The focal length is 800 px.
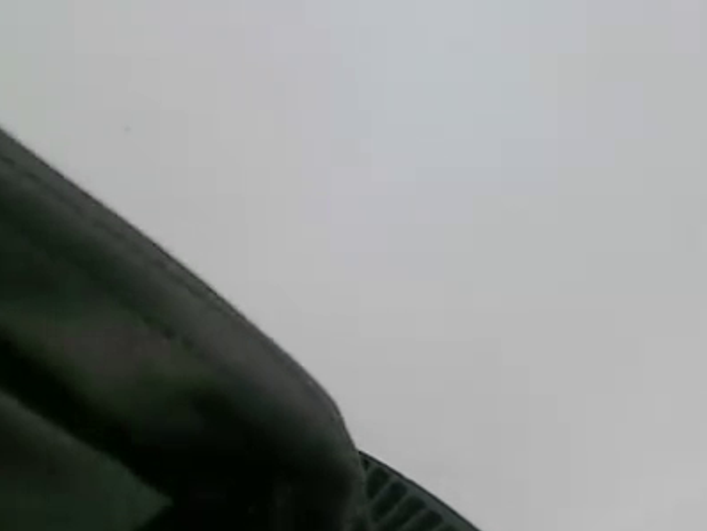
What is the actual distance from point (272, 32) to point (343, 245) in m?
0.109

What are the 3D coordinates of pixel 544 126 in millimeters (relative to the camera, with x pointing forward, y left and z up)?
(396, -94, 68)

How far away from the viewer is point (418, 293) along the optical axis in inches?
16.63

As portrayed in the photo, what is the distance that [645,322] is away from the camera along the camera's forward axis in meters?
0.423

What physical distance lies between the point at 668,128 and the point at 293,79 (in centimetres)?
18.4

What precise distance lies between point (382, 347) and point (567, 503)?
147mm

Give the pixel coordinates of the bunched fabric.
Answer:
[57, 363]

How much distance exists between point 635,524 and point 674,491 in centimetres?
3.1

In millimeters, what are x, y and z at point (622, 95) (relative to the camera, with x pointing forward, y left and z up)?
(390, -130, 82)

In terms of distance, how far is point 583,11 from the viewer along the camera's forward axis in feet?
1.244

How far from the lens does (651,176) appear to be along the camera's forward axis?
401 mm

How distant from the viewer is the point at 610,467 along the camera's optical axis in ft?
1.475

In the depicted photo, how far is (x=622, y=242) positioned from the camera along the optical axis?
41.1 cm

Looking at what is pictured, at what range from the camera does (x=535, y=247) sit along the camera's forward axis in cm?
41.3

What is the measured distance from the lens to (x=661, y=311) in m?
0.421
